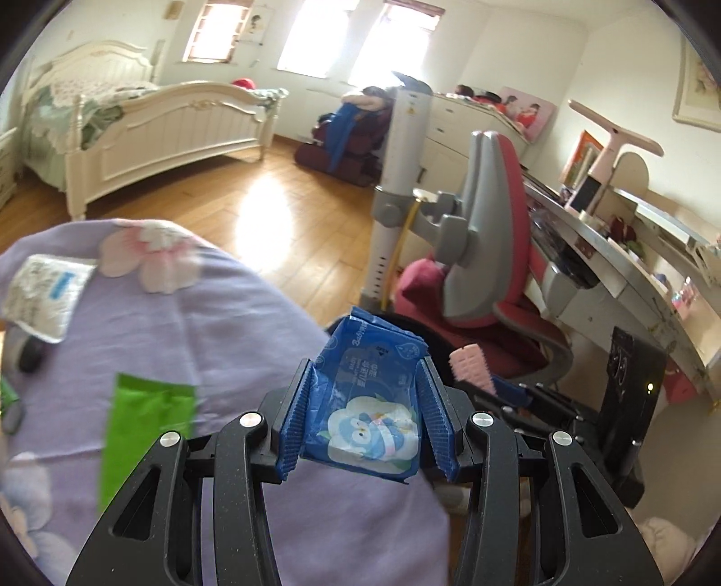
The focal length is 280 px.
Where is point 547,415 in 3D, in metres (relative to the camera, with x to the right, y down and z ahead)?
(0.154, 0.095, 0.181)

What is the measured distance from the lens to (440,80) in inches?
84.85

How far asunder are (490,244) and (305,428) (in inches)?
17.21

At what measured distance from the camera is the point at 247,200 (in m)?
1.527

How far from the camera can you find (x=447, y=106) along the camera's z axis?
169.9 cm

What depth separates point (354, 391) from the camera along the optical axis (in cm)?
10.9

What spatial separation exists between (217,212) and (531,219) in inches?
57.73

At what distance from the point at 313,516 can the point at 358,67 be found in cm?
355.7

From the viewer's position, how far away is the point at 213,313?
0.657ft

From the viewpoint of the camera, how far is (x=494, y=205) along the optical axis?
1.332 feet

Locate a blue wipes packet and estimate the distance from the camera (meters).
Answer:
(370, 401), 0.106 meters

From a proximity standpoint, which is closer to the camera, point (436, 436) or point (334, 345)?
point (436, 436)

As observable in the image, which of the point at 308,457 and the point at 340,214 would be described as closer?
the point at 308,457

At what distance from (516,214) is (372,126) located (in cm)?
227.0

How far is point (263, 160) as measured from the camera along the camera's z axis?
2192 mm

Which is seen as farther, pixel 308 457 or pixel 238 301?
pixel 238 301

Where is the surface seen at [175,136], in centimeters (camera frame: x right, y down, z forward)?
(-110.8, -97.6, 115.9)

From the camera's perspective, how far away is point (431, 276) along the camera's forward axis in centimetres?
60.5
